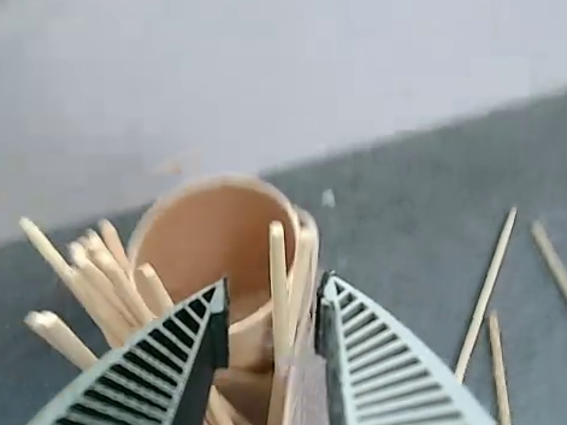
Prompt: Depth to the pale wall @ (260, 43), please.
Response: 17.7 inches

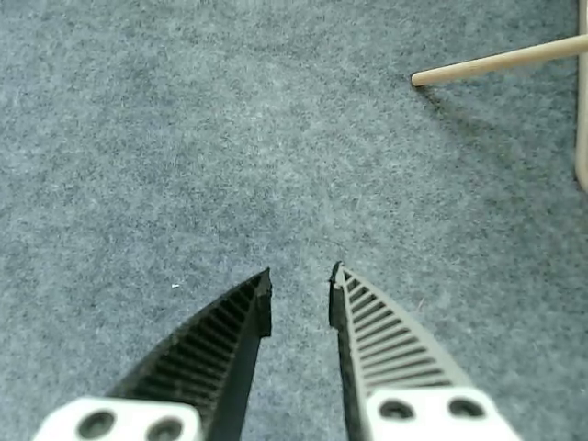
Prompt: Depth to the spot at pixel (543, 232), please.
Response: 6.2 inches

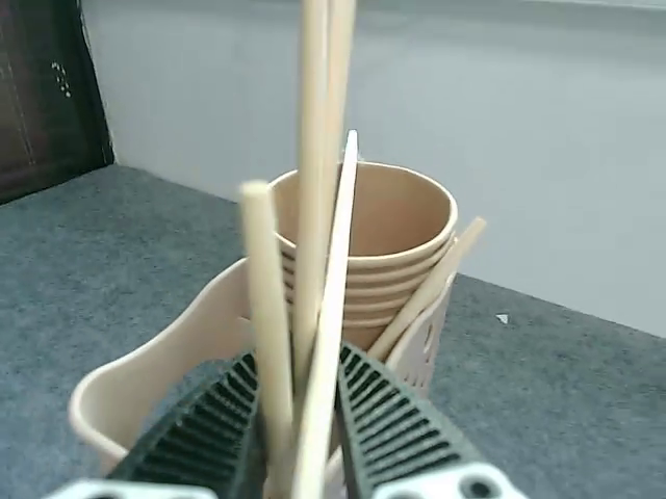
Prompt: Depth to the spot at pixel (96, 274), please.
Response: 17.0 inches

